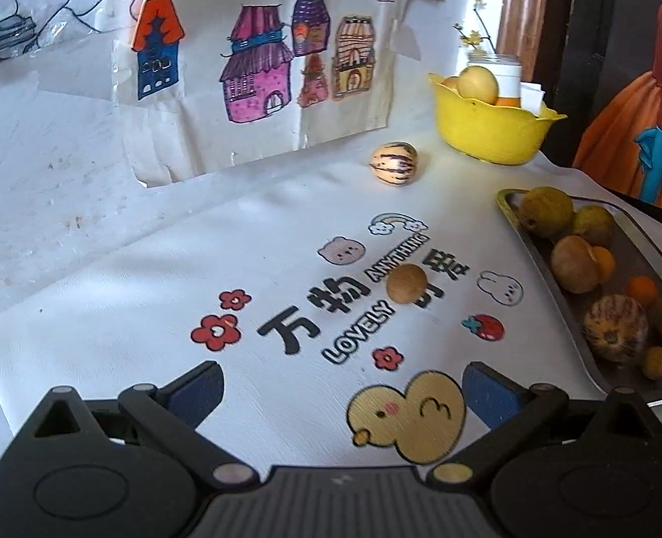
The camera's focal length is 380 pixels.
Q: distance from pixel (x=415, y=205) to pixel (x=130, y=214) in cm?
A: 27.5 centimeters.
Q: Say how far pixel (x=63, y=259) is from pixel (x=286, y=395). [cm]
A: 21.3 centimeters.
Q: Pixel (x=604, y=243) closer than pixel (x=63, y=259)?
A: No.
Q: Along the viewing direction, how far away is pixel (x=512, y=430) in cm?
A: 6.8 centimeters.
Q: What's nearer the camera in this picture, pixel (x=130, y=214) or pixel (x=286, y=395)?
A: Pixel (x=286, y=395).
